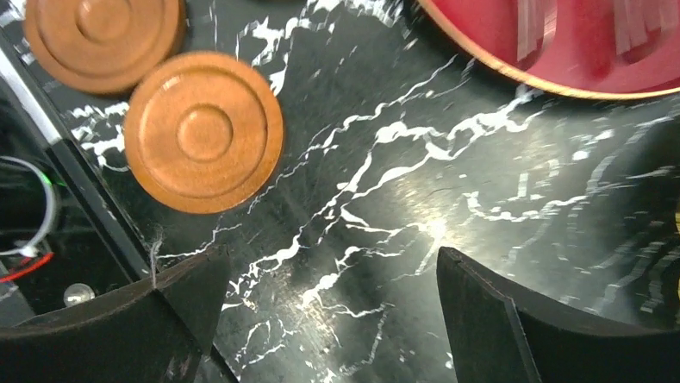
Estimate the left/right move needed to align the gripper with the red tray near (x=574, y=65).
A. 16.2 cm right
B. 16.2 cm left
A.
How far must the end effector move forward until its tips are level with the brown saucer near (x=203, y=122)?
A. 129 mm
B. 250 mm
A.
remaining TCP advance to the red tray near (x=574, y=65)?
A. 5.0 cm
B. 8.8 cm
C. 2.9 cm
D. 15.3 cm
D.
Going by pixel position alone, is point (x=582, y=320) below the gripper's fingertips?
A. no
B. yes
B.
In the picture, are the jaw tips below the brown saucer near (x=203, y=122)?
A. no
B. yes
B.
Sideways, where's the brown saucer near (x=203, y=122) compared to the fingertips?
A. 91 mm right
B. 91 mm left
B.
